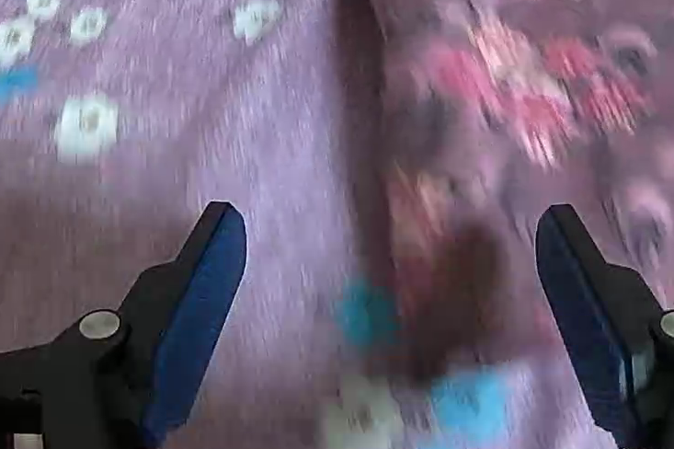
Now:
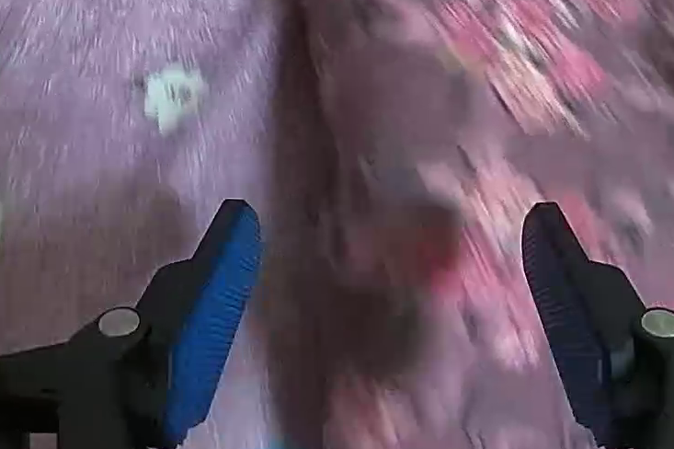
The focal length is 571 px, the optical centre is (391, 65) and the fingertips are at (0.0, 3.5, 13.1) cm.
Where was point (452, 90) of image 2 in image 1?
out of view
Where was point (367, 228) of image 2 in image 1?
[396, 55]
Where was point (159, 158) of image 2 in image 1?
[246, 61]
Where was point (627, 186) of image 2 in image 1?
[626, 22]
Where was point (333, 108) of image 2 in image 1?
out of view
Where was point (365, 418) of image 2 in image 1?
[413, 209]
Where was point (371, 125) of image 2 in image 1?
out of view
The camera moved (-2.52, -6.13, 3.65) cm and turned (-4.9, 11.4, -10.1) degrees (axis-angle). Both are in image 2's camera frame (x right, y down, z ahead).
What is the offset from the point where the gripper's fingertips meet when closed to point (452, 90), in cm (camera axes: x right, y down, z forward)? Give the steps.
Same point in image 1: out of view, so can't triangulate
Depth ~ 16.3 cm
Right of the camera = (x - centre x) * depth / focal length = (452 - 391) * 16.3 / 571 = 1.7 cm
Down from the camera = (y - centre y) * depth / focal length = (90 - 65) * 16.3 / 571 = 0.7 cm
From the fingertips = (right, down, depth) - fingertips = (1.7, 0.7, 16.3) - (0.0, 3.5, 13.1) = (1.7, -2.8, 3.2) cm
Would closing now pinch that exact spot? no
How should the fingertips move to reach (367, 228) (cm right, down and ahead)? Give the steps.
Same point in image 1: (396, 55)
Lens distortion: small
With the camera's turn undone = (396, 55) rotated by (4.9, -11.4, 10.1) degrees = (287, -4)
Parallax in y = -4 - 228 = -232 px
Pixels from centre = -4 - 65 = -69 px
Depth = (focal length * move down - pixels from centre * move ahead) / parallax = (571 * (-6.13) - (-69) * 3.65) / (-232) = (-3500.23 - (-251.85)) / (-232) = -3248.38 / (-232) = 14.0 cm
Right of the camera = (x - centre x) * depth / focal length = (367 - 391) * 14.0 / 571 = -0.6 cm
Down from the camera = (y - centre y) * depth / focal length = (228 - 65) * 14.0 / 571 = 4.0 cm
From the fingertips = (right, down, depth) - fingertips = (-0.6, 4.0, 14.0) - (0.0, 3.5, 13.1) = (-0.6, 0.5, 0.9) cm
Would closing now pinch that exact spot? maybe
